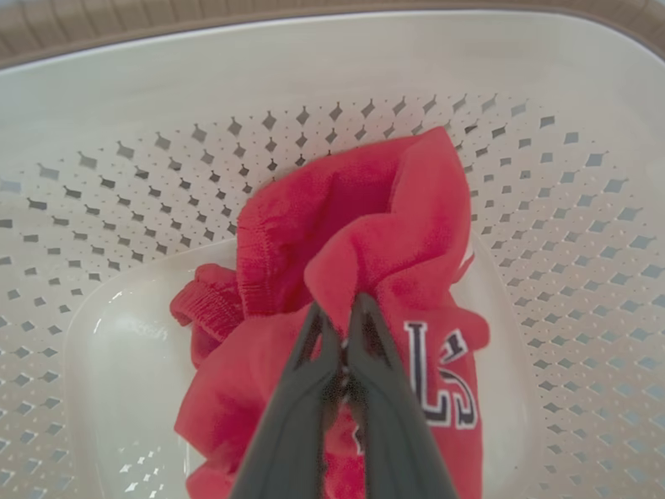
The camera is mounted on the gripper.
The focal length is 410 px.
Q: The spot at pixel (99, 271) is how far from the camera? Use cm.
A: 19.9 centimetres
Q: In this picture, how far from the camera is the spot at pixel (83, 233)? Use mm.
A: 170 millimetres
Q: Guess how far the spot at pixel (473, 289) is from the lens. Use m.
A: 0.229 metres
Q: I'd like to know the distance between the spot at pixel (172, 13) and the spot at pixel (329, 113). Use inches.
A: 2.3 inches
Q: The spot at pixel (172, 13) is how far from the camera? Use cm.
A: 9.7 centimetres
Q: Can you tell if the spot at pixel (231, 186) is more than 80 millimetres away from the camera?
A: yep
